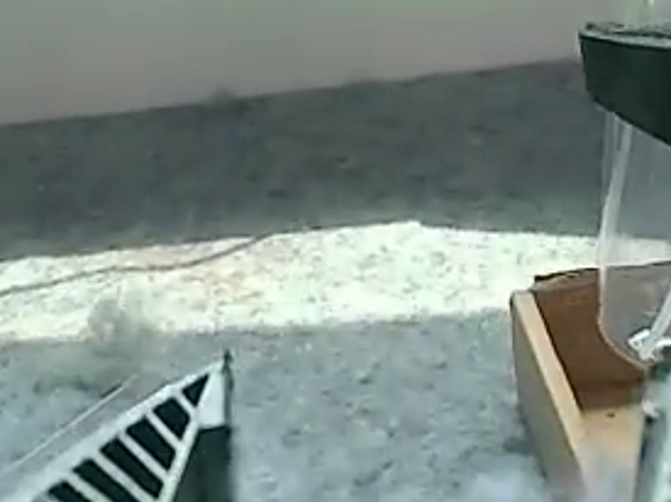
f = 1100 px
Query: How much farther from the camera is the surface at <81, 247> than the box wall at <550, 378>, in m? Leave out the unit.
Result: 0.128
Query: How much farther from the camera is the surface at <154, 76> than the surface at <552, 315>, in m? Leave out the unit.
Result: 0.166
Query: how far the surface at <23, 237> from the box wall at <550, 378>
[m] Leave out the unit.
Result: 0.223
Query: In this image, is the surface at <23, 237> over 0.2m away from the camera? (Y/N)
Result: Y.
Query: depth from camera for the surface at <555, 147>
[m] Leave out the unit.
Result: 0.432
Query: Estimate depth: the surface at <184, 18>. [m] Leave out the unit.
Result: 0.462
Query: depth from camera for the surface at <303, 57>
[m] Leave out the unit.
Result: 0.477
